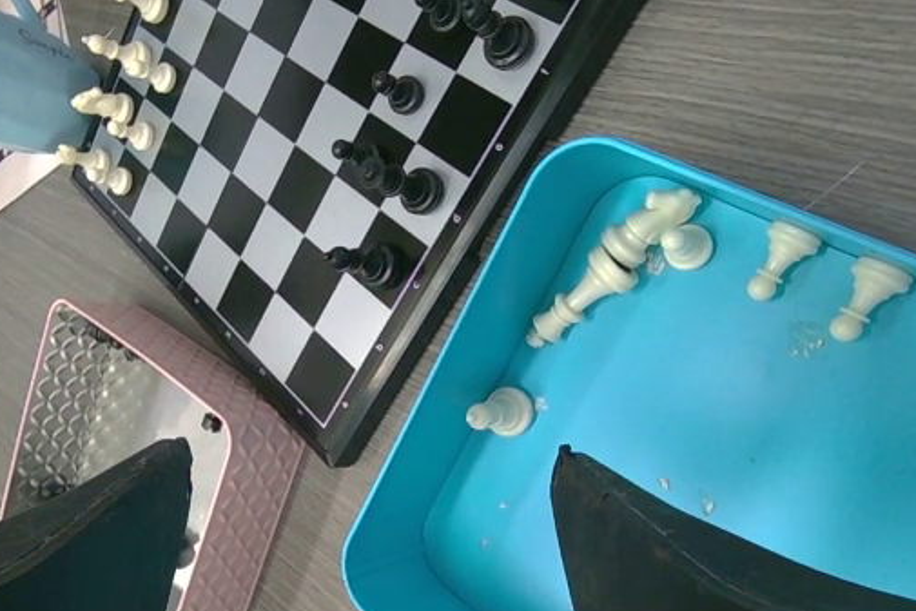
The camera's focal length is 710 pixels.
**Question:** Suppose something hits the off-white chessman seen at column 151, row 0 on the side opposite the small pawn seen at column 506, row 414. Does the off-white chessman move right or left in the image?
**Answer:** right

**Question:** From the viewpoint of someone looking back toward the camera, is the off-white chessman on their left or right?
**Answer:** right

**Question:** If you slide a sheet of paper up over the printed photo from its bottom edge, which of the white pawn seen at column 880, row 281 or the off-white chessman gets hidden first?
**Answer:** the white pawn

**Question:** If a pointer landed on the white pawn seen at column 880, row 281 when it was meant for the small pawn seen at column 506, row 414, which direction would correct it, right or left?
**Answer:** left

